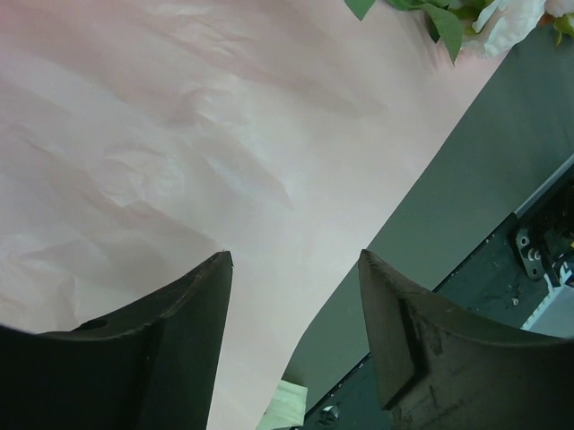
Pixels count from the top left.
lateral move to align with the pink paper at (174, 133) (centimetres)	left: 7.2
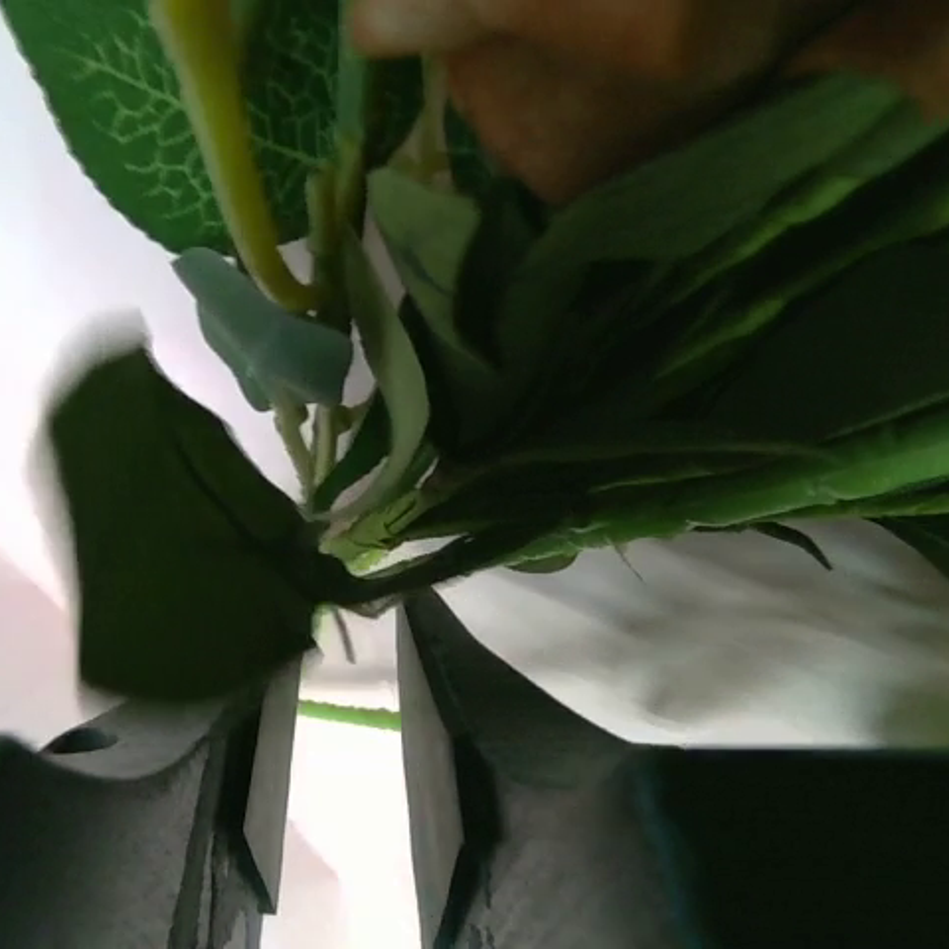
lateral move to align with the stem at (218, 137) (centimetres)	left: 1.4
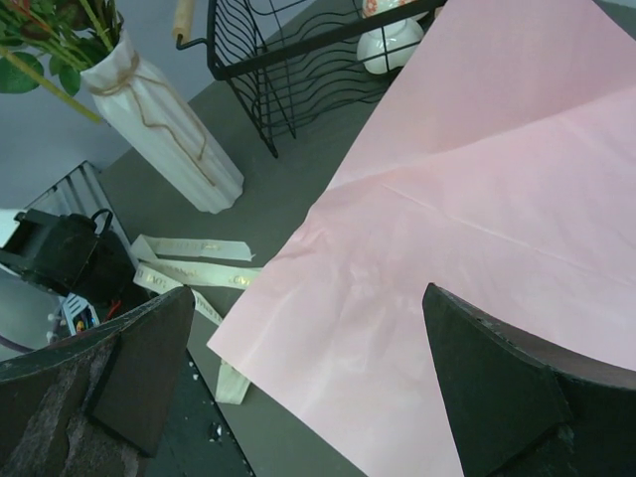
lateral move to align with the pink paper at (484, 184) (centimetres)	right: 19.3
